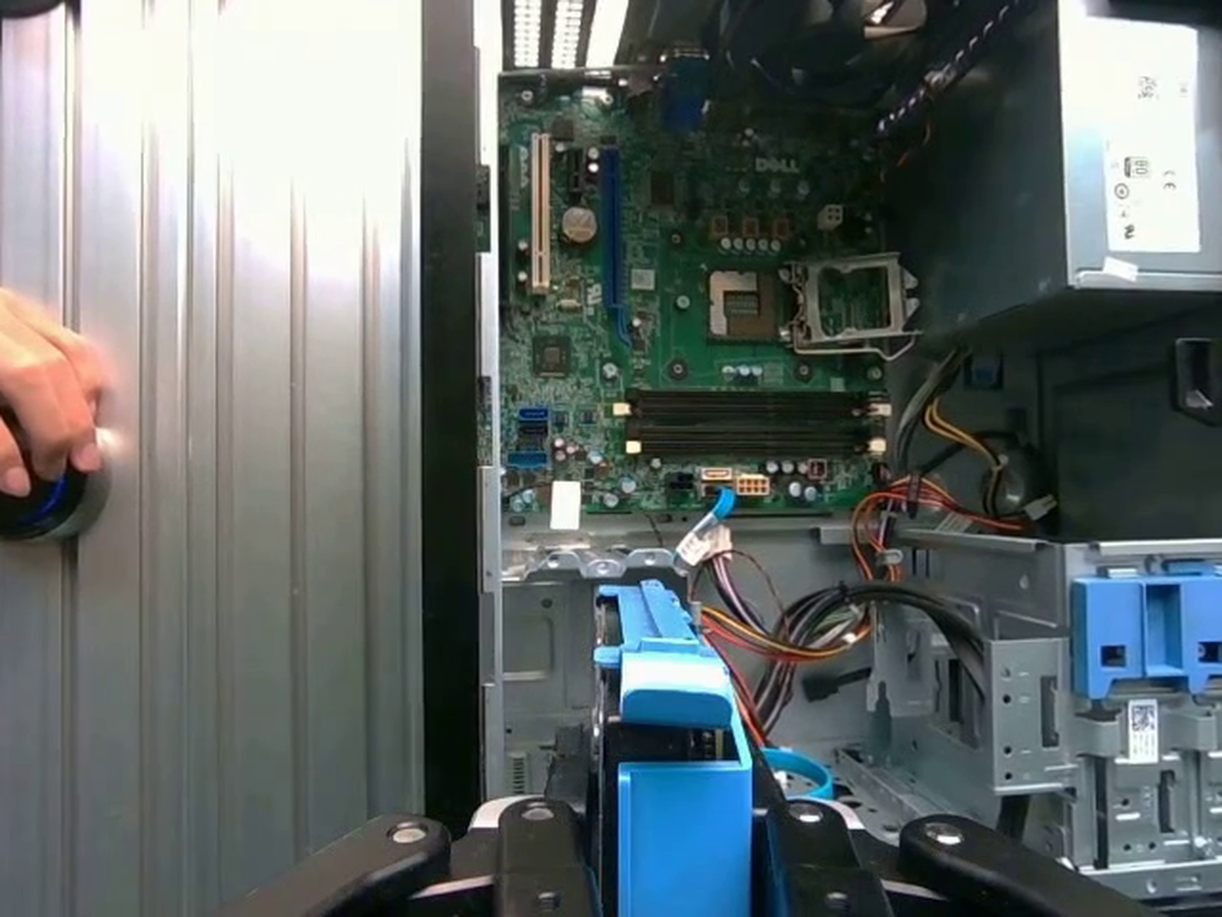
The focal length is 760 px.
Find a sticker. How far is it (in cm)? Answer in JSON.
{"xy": [1142, 711], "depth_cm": 30.0}
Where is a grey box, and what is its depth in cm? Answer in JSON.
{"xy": [1037, 220], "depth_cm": 32.3}
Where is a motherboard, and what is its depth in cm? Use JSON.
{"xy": [707, 304], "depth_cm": 43.2}
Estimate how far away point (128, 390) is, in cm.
40.9
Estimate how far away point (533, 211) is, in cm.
41.4
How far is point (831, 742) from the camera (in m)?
0.445
